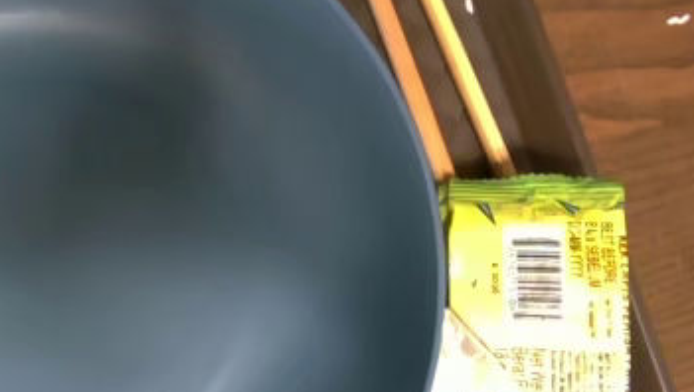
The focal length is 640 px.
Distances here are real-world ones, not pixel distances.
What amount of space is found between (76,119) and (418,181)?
102mm

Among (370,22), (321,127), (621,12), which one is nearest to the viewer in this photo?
(321,127)

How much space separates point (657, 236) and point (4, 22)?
235 millimetres

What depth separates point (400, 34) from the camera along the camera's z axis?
0.739 ft

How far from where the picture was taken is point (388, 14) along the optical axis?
0.738ft

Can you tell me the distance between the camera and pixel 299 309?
189 millimetres

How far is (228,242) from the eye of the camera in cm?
19.3

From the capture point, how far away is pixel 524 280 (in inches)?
7.57

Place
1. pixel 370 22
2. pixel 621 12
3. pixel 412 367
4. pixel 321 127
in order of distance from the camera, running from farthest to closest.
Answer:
pixel 621 12 → pixel 370 22 → pixel 321 127 → pixel 412 367

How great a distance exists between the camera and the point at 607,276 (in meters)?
0.191

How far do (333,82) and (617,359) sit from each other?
0.372 ft

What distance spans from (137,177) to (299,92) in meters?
0.055

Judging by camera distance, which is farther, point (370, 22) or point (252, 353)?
point (370, 22)

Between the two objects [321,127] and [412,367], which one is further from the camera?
[321,127]

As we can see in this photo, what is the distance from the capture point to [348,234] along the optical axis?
187 mm

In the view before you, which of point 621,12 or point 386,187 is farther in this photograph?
point 621,12

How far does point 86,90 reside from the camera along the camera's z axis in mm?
188

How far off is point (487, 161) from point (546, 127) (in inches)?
1.05

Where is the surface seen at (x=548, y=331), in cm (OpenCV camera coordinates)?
(5.8, 3.9, 18.7)

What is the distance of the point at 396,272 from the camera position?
0.586ft

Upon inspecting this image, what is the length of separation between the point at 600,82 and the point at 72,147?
0.632 feet

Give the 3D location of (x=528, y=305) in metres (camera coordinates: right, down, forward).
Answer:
(0.053, 0.032, 0.190)

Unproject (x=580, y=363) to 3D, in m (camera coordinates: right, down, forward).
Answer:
(0.066, 0.047, 0.183)
